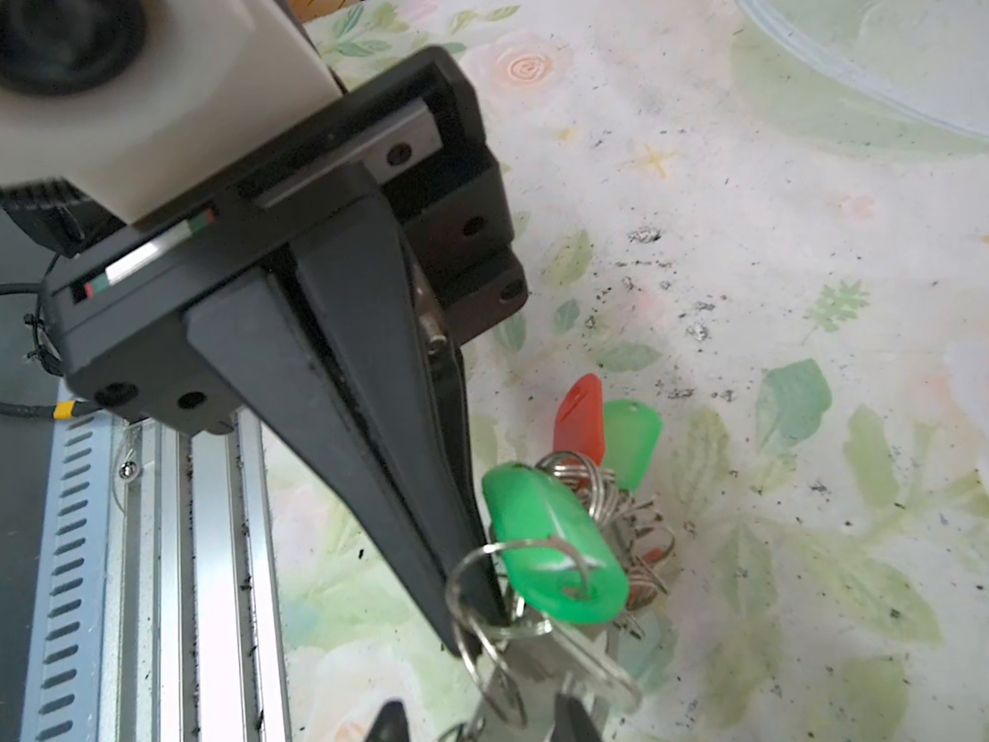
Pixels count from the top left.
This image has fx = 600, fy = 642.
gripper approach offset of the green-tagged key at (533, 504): 29 millimeters
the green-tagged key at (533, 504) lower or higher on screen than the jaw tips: Higher
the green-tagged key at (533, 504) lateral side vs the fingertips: Right
